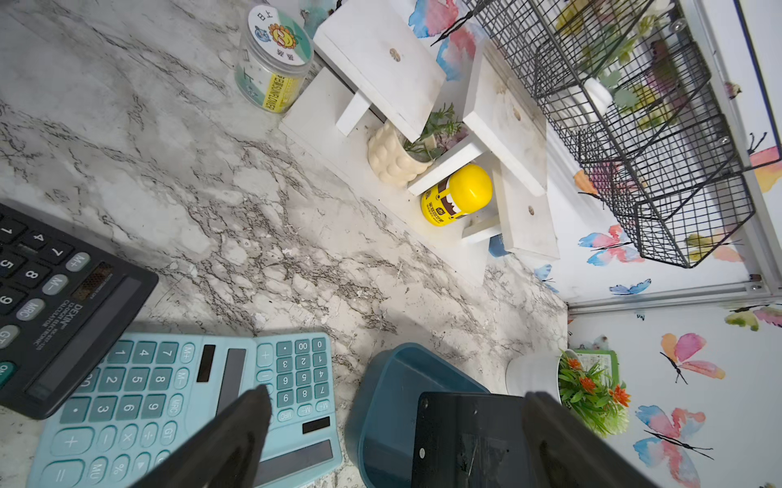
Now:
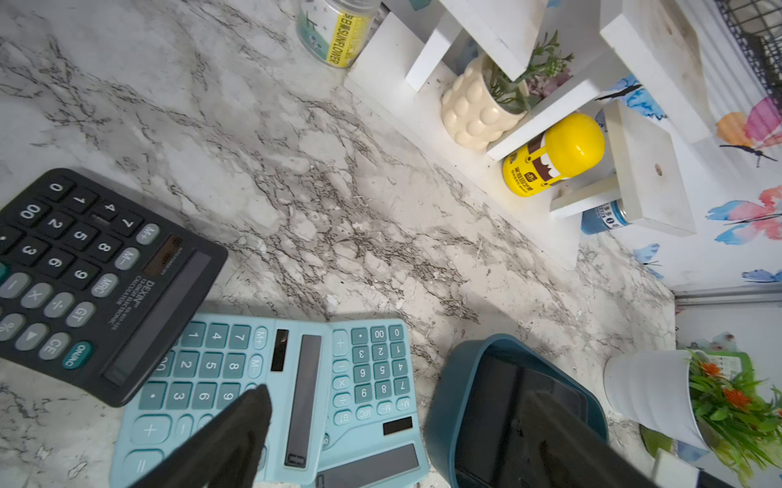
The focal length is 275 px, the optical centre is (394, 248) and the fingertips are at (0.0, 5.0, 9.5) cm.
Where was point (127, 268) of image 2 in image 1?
[54, 293]
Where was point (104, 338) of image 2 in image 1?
[27, 358]
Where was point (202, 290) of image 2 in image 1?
[131, 312]
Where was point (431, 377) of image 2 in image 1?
[351, 383]
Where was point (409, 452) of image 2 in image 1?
[325, 447]
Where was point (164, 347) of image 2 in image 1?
[90, 364]
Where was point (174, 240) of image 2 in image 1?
[102, 267]
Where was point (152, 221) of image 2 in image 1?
[82, 250]
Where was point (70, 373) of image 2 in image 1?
out of view
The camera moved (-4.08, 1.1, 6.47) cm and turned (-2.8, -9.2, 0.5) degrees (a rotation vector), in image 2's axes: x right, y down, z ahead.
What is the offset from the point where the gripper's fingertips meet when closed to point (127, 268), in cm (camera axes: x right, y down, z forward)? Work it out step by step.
Same point in image 1: (54, 293)
Lens distortion: small
Corrected for the turn = (54, 293) rotated by (2.8, 9.2, -0.5) degrees = (150, 276)
Shift in x = 150 - 127 = 23 px
Pixels from centre = 150 - 394 = -244 px
Depth = (focal length * move right - pixels from centre * move ahead) / shift = (275 * (-4.08) - (-244) * 6.47) / 23 = (-1122 - (-1578.68)) / 23 = 456.68 / 23 = 19.9 cm
Right of the camera: about -19.4 cm
Down from the camera: about 1.3 cm
From the fingertips = (right, down, depth) - fingertips = (-19.4, 1.3, 19.9) - (0.0, 5.0, 9.5) = (-19.4, -3.7, 10.4) cm
Between the fingers? no
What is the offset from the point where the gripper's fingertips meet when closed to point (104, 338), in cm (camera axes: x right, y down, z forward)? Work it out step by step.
Same point in image 1: (27, 358)
Lens distortion: small
Corrected for the turn = (27, 358) rotated by (2.8, 9.2, -0.5) degrees = (134, 328)
Shift in x = 134 - 104 = 30 px
Pixels from centre = 134 - 394 = -260 px
Depth = (focal length * move right - pixels from centre * move ahead) / shift = (275 * (-4.08) - (-260) * 6.47) / 30 = (-1122 - (-1682.2)) / 30 = 560.2 / 30 = 18.7 cm
Right of the camera: about -19.9 cm
Down from the camera: about 5.7 cm
From the fingertips = (right, down, depth) - fingertips = (-19.9, 5.7, 18.7) - (0.0, 5.0, 9.5) = (-19.9, 0.7, 9.2) cm
Between the fingers? no
